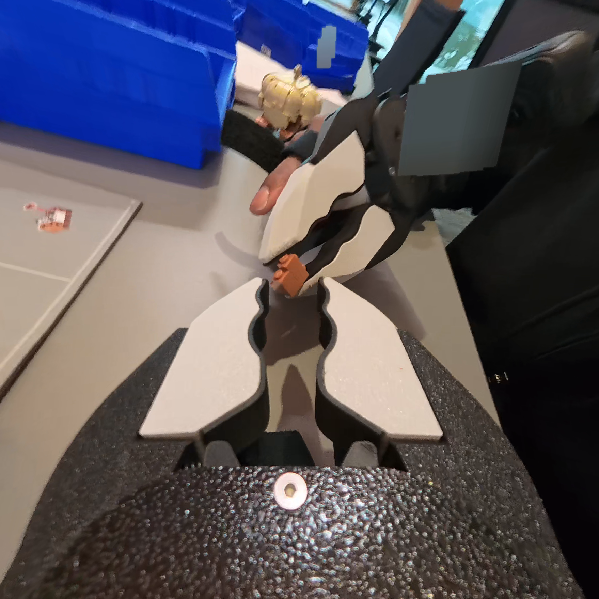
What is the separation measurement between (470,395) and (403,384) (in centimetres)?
1.7

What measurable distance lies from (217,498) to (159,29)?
0.489m

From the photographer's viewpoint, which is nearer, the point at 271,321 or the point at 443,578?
the point at 443,578

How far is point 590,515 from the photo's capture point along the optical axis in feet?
0.554

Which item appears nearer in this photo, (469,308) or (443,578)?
(443,578)

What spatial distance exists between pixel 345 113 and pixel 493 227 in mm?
229

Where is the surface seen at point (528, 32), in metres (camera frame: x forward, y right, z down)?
(0.627, 0.506, -0.589)

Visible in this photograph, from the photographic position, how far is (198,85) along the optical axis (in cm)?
22.1

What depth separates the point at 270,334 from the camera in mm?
201

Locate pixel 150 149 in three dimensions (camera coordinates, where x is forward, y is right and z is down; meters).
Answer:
(0.267, -0.145, -0.145)

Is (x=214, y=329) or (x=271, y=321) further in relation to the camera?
(x=271, y=321)

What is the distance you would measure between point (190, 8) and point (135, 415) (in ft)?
1.522

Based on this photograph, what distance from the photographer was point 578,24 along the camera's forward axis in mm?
565

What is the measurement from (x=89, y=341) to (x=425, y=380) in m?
0.180

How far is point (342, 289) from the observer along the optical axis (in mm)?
116

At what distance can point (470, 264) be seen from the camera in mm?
312

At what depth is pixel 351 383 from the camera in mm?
74

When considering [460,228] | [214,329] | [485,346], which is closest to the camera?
[214,329]

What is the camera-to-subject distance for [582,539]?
0.171 metres

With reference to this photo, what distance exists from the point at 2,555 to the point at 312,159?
0.218 metres

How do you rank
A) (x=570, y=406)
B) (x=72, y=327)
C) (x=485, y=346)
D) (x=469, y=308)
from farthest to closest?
1. (x=469, y=308)
2. (x=485, y=346)
3. (x=570, y=406)
4. (x=72, y=327)

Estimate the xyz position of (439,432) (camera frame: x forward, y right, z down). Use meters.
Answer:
(0.062, 0.032, 0.030)

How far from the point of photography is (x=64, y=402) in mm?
139
